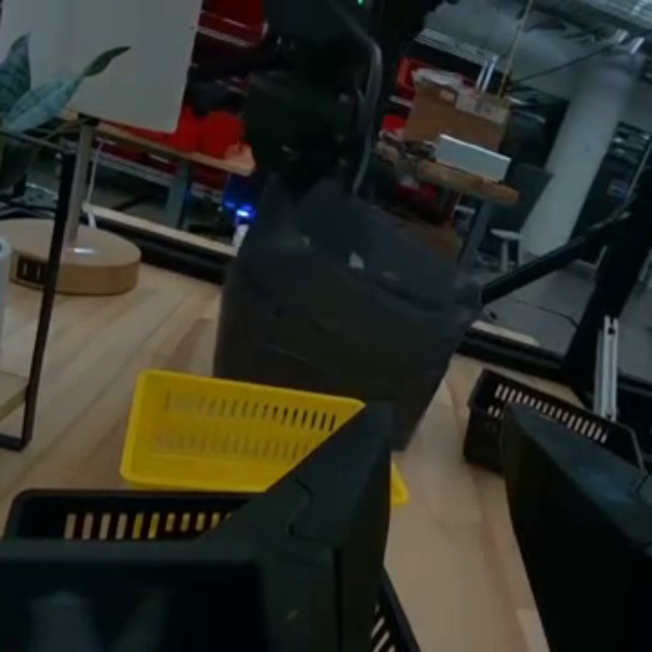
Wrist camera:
Distance from the claw tips to the yellow basket @ column 221, row 433 is estimated at 12.6 inches.
In the pointing direction, the distance still to close between the jaws and the black basket @ column 53, row 513 is 4.5 inches.
Going by the hand-eye camera, the hand must shift toward the black basket @ column 53, row 513 down.
Lining my fingers up with the black basket @ column 53, row 513 takes a sideways move of 6.4 inches to the left.
